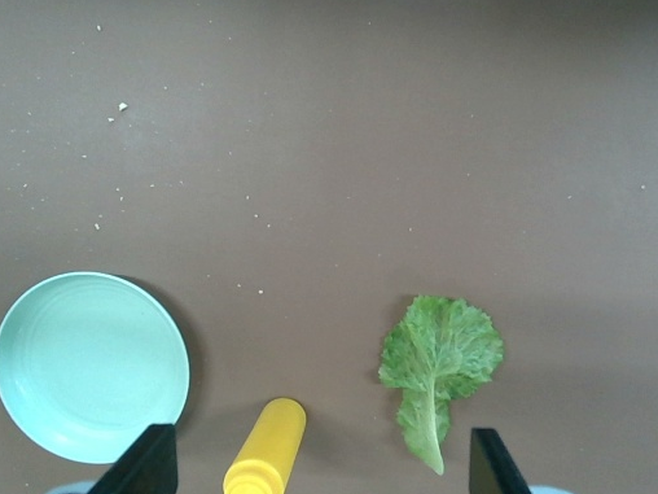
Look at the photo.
Q1. Suppose a calibration error shifted a marker from the leaf to the yellow squeeze bottle at (258, 475). In which direction is the shift, left or right?
A1. left

Q2. In the camera view, does sliding the yellow squeeze bottle at (258, 475) toward the leaf mean moving it right or left?
A2. right

Q3. Suppose the image is cut in two down the middle and only the left piece is saved. Is the mint-green plate at (91, 354) in the saved piece?
A3. yes

Q4. If an object sitting exactly at the photo's centre swapped places with the mint-green plate at (91, 354), which way would the mint-green plate at (91, 354) move, right or left?
A4. right

